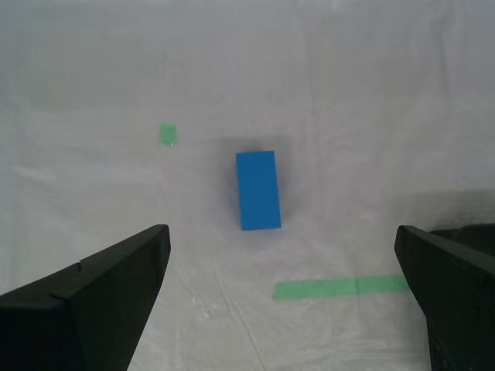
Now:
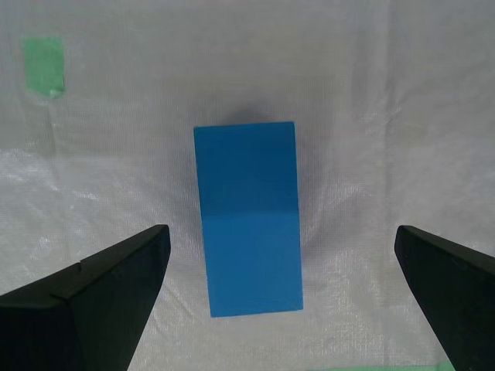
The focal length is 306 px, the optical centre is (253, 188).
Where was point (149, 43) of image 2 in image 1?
[213, 125]
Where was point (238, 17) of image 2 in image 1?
[250, 114]
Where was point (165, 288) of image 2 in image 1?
[217, 233]
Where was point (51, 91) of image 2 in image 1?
[171, 143]
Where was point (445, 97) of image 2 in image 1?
[341, 144]
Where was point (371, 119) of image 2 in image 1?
[309, 154]
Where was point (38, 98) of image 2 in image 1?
[164, 147]
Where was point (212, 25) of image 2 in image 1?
[239, 117]
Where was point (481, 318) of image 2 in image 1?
on the gripper
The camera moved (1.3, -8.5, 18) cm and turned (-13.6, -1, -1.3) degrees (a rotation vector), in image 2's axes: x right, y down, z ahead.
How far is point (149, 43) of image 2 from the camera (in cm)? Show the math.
Match in image 1: (213, 125)
Lens distortion: small
With the camera's turn undone = (213, 125) rotated by (13.6, 1, 1.3) degrees = (218, 43)
Parallax in x = 218 - 149 = 69 px
Pixels from centre = 218 - 253 = -35 px
Depth = (focal length · move right - pixels from centre · move ahead) / parallax = (306 · 1.3 - (-35) · 18) / 69 = (397.8 - (-630)) / 69 = 1027.8 / 69 = 14.9 cm
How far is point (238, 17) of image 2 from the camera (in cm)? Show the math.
Match in image 1: (250, 114)
Lens distortion: small
With the camera's turn undone = (250, 114) rotated by (13.6, 1, 1.3) degrees = (258, 31)
Parallax in x = 258 - 238 = 20 px
Pixels from centre = 258 - 253 = 5 px
Depth = (focal length · move right - pixels from centre · move ahead) / parallax = (306 · 1.3 - 5 · 18) / 20 = (397.8 - 90) / 20 = 307.8 / 20 = 15.4 cm
